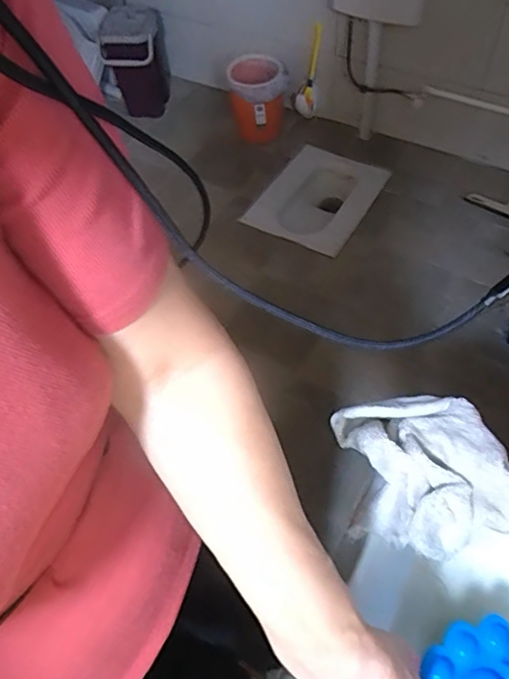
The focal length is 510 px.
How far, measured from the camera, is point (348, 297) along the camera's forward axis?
1613 millimetres

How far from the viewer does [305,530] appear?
0.349 meters

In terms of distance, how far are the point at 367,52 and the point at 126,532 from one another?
1.851 meters

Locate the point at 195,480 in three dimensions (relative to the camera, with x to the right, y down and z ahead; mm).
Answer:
(-35, 87, 335)

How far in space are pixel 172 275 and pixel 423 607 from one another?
0.445m

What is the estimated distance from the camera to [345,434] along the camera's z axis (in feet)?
1.767

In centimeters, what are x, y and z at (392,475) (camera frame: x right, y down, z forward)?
(13.2, 12.8, 49.0)

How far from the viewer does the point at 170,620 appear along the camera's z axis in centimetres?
41.9

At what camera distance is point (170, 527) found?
0.400 metres

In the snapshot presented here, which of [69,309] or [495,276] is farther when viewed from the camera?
[495,276]

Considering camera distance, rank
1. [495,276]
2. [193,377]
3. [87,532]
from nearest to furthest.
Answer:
[193,377] → [87,532] → [495,276]

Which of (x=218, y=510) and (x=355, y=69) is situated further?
(x=355, y=69)

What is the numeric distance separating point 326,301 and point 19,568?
4.704 ft

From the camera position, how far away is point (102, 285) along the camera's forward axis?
0.845ft

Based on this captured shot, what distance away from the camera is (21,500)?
0.240 meters

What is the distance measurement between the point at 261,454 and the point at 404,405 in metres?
0.262

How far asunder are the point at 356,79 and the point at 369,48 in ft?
0.470

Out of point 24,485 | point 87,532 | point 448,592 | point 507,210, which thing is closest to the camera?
point 24,485

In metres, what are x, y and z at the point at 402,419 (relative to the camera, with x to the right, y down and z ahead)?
(0.155, 0.081, 0.528)

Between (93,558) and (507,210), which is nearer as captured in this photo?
(93,558)

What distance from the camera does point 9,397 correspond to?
0.728ft

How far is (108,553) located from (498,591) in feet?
1.308

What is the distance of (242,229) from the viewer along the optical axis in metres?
1.801
